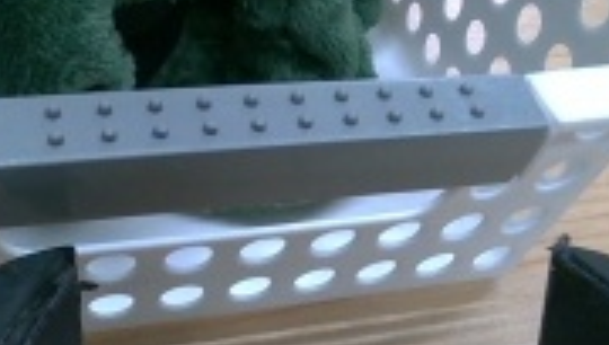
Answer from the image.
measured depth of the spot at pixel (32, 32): 0.127 meters
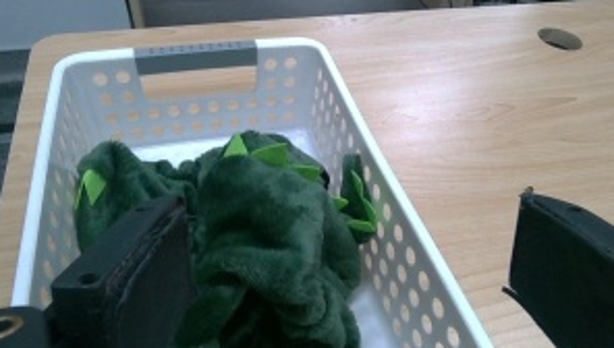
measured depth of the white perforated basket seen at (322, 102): 0.317 meters
